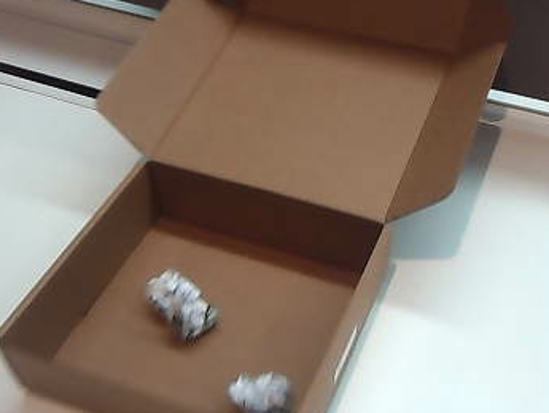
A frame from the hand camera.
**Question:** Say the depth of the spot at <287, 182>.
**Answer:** 54.6 cm

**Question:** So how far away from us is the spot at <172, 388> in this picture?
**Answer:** 49.5 cm

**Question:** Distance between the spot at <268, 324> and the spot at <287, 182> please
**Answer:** 10.7 cm

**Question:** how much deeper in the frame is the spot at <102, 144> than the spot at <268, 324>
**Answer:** 15.5 cm

